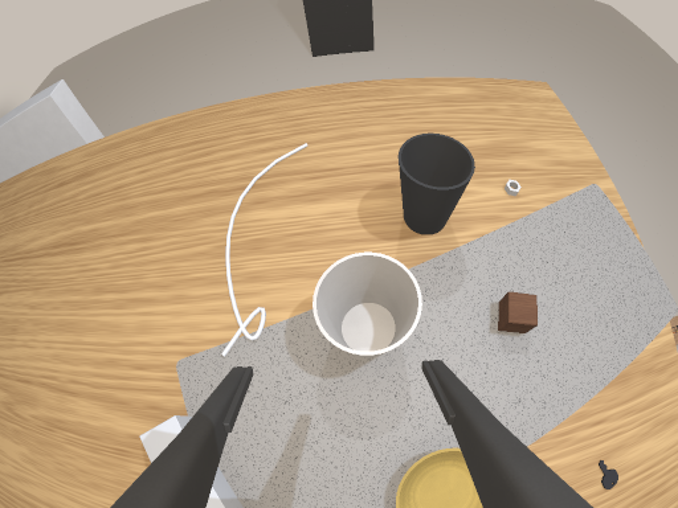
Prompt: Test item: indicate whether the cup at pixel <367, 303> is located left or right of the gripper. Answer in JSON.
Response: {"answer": "right"}

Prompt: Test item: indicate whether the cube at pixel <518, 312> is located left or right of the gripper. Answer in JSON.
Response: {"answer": "right"}

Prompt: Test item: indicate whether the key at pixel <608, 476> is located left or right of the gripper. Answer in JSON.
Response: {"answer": "right"}

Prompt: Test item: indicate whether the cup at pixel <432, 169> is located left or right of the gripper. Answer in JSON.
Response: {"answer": "right"}

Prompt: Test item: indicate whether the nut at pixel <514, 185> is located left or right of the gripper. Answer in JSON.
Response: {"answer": "right"}

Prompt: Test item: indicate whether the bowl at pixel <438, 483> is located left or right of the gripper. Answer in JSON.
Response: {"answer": "right"}

